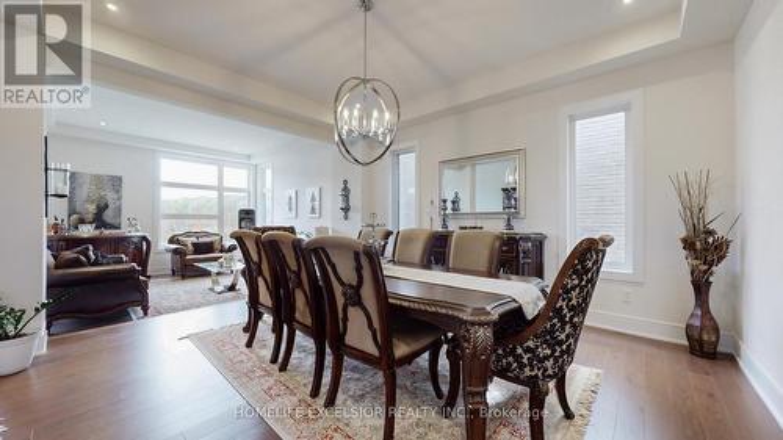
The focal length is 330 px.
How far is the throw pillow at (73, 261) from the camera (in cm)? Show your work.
Edge pixels: (55, 262), (87, 260)
True size ~ 34.4 cm
Size in the image = sqrt((87 - 55)**2 + (262 - 260)**2) = 32 px
Distance from the camera = focal length * true size / size in the image = 330 * 34.4 / 32 = 354.8 cm
